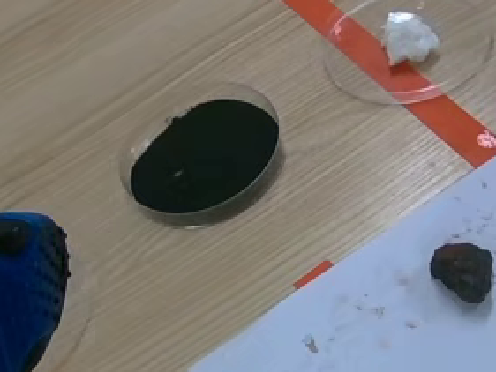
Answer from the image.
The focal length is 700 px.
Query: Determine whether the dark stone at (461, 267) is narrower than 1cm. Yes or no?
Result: No
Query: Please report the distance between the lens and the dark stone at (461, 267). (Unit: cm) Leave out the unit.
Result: 28.1
